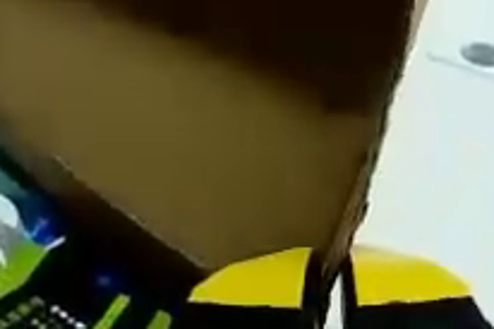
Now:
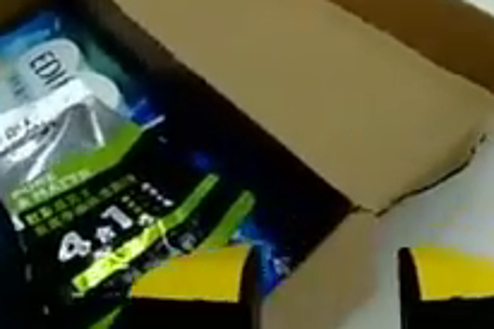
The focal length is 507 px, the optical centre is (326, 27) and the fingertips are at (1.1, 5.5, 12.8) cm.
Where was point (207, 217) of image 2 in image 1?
out of view
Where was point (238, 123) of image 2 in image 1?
[140, 243]
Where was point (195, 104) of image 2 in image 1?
[93, 227]
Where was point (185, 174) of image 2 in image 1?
[95, 295]
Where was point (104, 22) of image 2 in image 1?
out of view
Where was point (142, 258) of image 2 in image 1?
out of view
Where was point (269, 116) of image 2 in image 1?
[170, 225]
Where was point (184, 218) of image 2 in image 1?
out of view
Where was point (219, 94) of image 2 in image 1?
[117, 212]
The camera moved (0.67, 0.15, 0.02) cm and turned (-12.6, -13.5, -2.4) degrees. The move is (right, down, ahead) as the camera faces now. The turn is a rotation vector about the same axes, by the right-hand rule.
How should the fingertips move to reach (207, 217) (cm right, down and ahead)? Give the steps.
Same point in image 1: out of view, so can't triangulate
Depth by eye ≈ 17.5 cm
Right of the camera ≈ -4.4 cm
Down from the camera ≈ 7.0 cm
From the fingertips = (right, down, depth) − fingertips = (-4.4, 7.0, 17.5) − (1.1, 5.5, 12.8) = (-5.5, 1.5, 4.7) cm
Between the fingers? no
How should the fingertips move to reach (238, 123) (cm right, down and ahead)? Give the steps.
Same point in image 1: (140, 243)
Lens distortion: too large to triangulate
Depth by eye ≈ 18.9 cm
Right of the camera ≈ -3.4 cm
Down from the camera ≈ 3.7 cm
From the fingertips = (right, down, depth) − fingertips = (-3.4, 3.7, 18.9) − (1.1, 5.5, 12.8) = (-4.5, -1.8, 6.1) cm
Between the fingers? no
